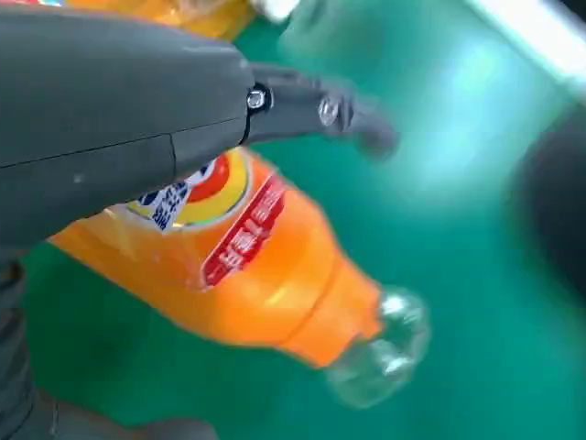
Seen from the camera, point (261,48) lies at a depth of 32.0 cm.
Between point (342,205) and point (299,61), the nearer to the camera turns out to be point (342,205).
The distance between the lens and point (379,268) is 27.0 cm.
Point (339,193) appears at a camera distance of 28.5 cm.
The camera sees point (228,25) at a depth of 31.3 cm.
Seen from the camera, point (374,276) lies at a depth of 26.4 cm.
